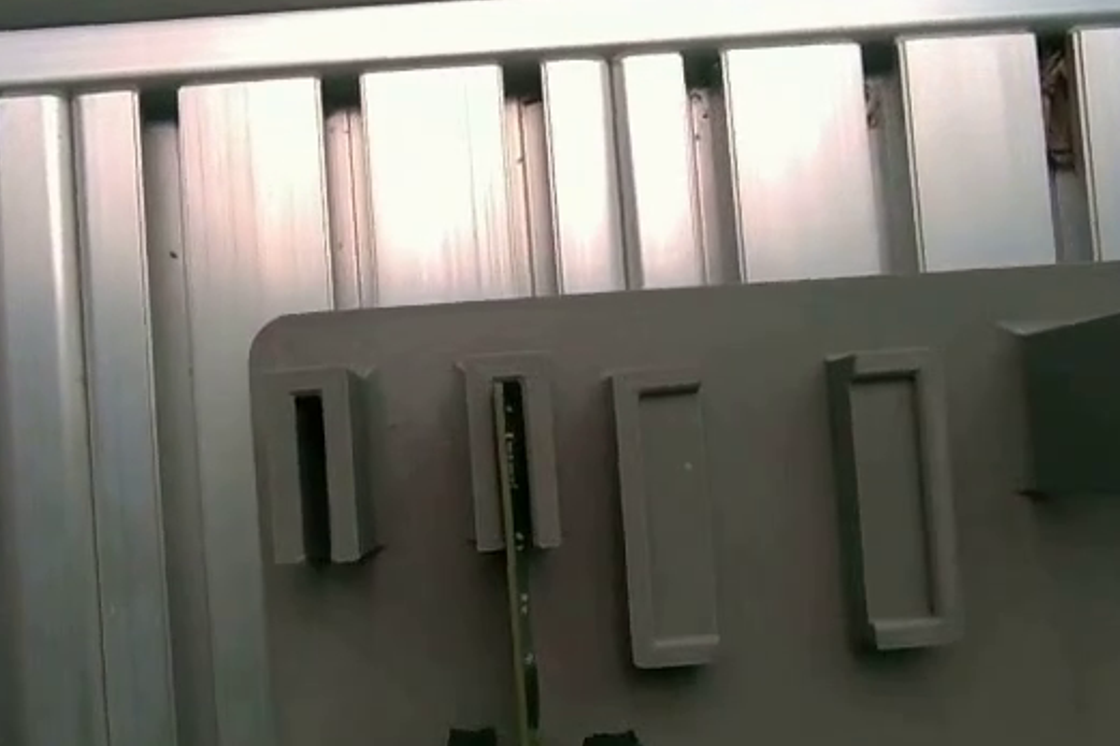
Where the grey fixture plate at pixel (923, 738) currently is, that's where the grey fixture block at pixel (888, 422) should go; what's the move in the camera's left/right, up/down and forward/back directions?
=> 11 mm right, 65 mm down and 7 mm forward
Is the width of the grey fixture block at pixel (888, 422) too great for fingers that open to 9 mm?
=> yes
